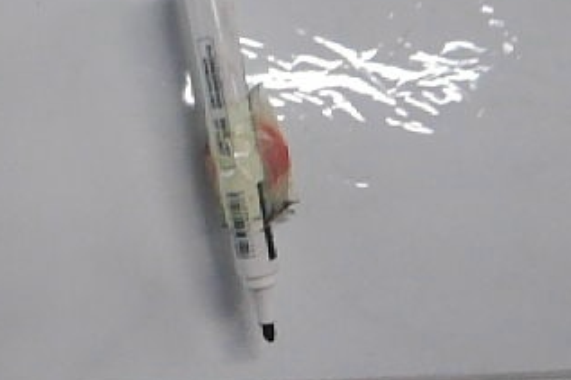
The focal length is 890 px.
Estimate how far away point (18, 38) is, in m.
0.305
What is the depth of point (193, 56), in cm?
31.1
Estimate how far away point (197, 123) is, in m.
0.315
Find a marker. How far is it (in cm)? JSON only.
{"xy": [218, 63], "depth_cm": 28.7}
